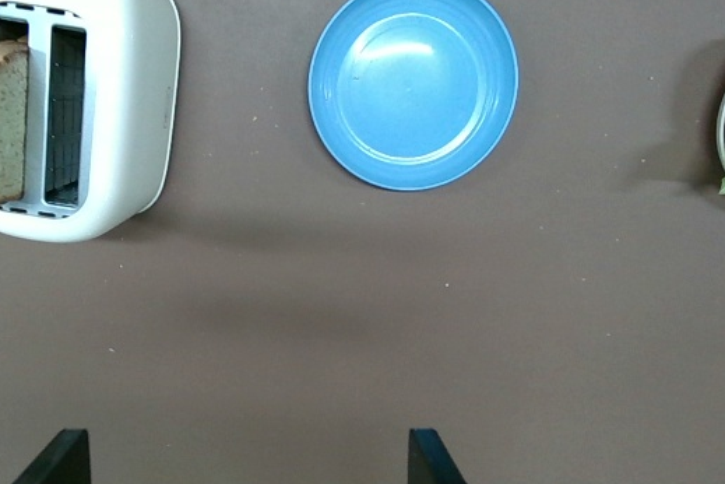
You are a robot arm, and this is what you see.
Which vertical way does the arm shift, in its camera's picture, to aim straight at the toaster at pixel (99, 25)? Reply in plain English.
In the camera picture, the vertical way to aim at the toaster at pixel (99, 25) is up.
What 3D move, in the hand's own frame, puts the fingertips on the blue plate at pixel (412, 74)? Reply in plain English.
Measured from the fingertips in the gripper frame, the blue plate lies 134mm to the right, 186mm up and 380mm forward.
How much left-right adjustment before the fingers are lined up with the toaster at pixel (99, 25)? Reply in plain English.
The arm's lateral step to align the jaws with the toaster at pixel (99, 25) is 120mm to the left.
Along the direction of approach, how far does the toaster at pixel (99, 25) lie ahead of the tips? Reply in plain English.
To be level with the toaster at pixel (99, 25), the gripper must still advance 229mm.
